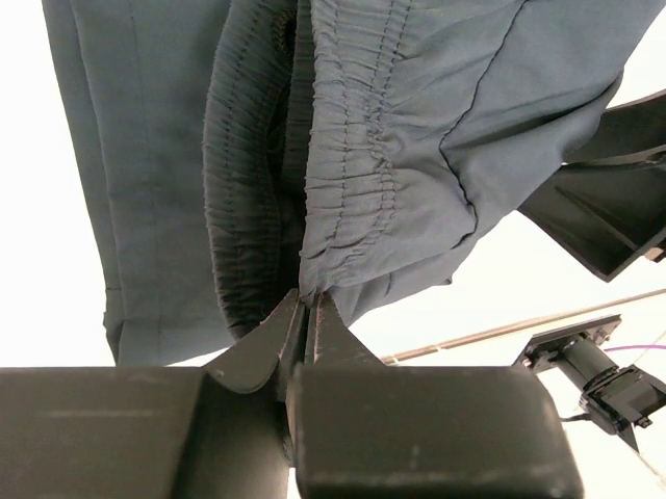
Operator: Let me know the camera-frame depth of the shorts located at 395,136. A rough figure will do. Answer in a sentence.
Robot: The shorts located at 395,136 are at a depth of 158 millimetres.
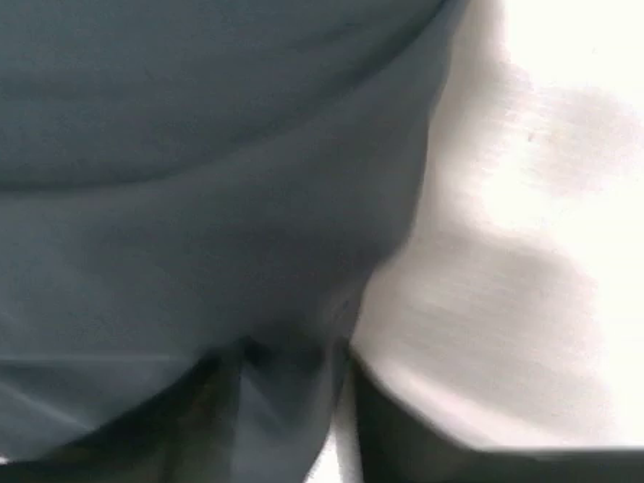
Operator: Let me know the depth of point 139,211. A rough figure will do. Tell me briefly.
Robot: Point 139,211 is at a depth of 155 millimetres.
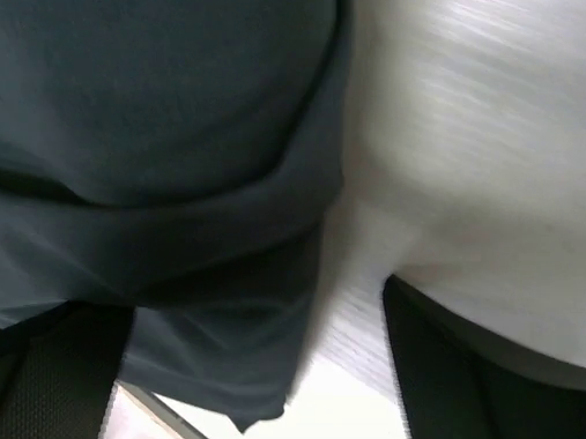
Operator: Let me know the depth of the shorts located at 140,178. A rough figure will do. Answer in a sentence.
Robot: The shorts located at 140,178 are at a depth of 94 millimetres.
